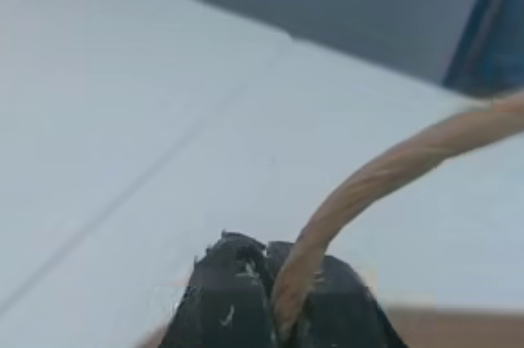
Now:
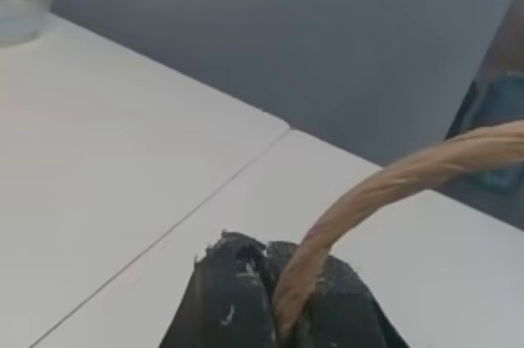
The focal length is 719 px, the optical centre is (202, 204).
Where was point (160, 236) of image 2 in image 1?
[154, 165]
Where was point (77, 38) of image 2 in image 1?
out of view
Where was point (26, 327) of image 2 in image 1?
[17, 269]
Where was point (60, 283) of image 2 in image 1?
[51, 222]
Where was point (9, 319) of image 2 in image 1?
out of view
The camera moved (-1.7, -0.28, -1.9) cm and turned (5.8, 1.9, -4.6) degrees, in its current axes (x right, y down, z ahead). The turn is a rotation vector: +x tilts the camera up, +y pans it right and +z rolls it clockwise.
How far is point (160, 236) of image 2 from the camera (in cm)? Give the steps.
Match in image 1: (154, 165)
Lens distortion: small
Without the rotation = (154, 165) rotated by (-5.8, -1.9, 4.6) degrees = (130, 233)
Parallax in x = 130 - 160 = -30 px
Pixels from centre = 130 - 202 = -72 px
Depth = (focal length * move right - pixels from centre * move ahead) / parallax = (719 * (-1.7) - (-72) * (-1.9)) / (-30) = (-1222.3 - 136.8) / (-30) = -1359.1 / (-30) = 45.3 cm
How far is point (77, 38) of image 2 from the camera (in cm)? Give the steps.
Match in image 1: out of view, so can't triangulate
Depth ≈ 68.3 cm
